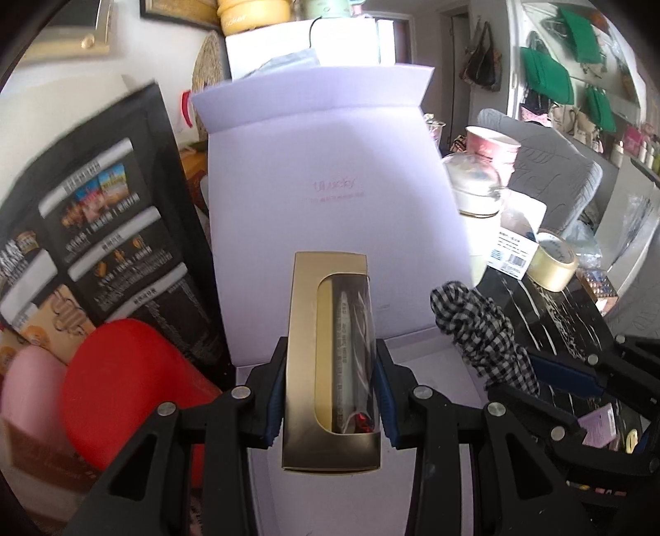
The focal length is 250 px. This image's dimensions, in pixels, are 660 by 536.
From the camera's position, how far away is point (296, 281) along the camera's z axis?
0.376 ft

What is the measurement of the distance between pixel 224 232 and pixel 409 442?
0.643 ft

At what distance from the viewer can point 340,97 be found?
19.6 cm

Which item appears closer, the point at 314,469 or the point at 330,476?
the point at 314,469

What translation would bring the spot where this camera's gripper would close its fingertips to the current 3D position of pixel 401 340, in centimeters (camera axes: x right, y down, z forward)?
(6.2, 1.8, 7.5)

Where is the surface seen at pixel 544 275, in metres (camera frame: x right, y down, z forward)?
(0.326, -0.006, 0.279)

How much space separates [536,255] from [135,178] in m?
0.47

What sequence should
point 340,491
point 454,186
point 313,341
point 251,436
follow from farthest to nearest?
point 454,186 → point 340,491 → point 313,341 → point 251,436

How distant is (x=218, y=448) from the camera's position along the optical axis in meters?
0.05

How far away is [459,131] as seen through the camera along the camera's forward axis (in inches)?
79.34

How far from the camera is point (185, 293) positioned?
6.97 inches

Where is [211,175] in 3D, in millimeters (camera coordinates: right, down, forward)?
(-107, -94, 199)

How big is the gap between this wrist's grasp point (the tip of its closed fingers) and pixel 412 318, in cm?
10.0

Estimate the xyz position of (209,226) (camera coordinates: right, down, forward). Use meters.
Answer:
(-0.106, -0.047, 0.203)

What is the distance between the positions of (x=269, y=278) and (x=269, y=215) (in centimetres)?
5.2

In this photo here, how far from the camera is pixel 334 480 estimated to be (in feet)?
0.54

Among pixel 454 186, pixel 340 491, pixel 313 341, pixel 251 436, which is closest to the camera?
pixel 251 436

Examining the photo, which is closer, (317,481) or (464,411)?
(464,411)

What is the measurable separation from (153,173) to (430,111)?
3.40 metres

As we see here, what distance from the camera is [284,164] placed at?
0.20m

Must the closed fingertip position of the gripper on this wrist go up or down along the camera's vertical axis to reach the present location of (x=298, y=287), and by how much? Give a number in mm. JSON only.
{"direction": "up", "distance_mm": 31}

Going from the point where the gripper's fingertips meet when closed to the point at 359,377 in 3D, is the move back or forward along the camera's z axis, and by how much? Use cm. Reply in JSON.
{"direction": "back", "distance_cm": 3.6}

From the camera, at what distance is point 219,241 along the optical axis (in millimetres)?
196

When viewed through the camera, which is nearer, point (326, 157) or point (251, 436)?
point (251, 436)

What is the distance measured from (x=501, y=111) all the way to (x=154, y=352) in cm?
211.2

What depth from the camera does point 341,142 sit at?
20.7 centimetres

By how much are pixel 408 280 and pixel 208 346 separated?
0.617 ft
